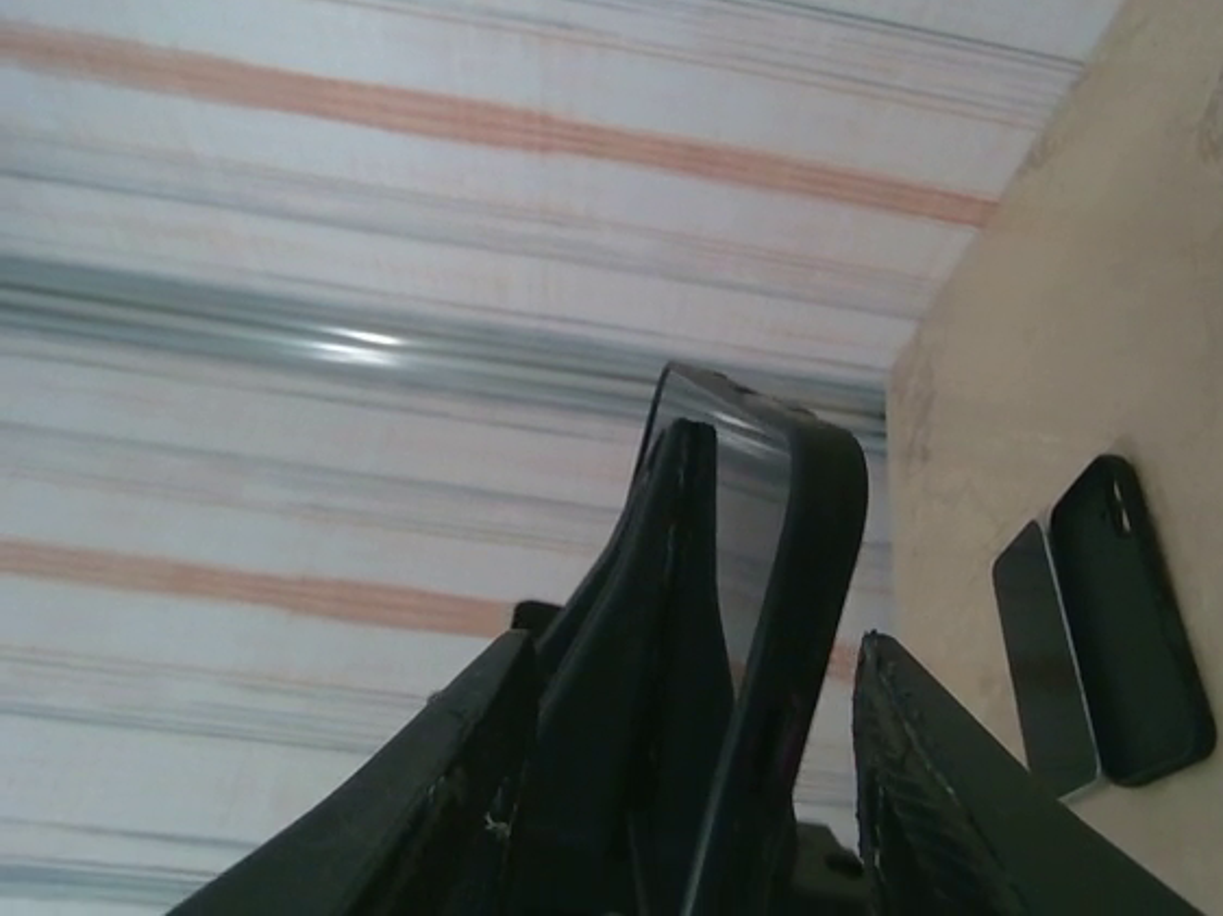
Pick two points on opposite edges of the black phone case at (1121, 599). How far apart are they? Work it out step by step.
Actual size ≈ 15.2 cm
Edge pixels: (1088, 466), (1165, 774)
Apparent size = √((1165 - 1088)² + (774 - 466)²) = 317 px
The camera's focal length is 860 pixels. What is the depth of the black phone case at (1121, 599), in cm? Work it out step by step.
Distance = focal length × actual size / apparent size = 860 × 15.2 / 317 = 41.2 cm
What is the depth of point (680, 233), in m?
0.716
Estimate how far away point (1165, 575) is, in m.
0.393
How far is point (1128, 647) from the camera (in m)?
0.405
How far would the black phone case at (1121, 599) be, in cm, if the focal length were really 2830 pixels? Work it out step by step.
Distance = focal length × actual size / apparent size = 2830 × 15.2 / 317 = 135.7 cm
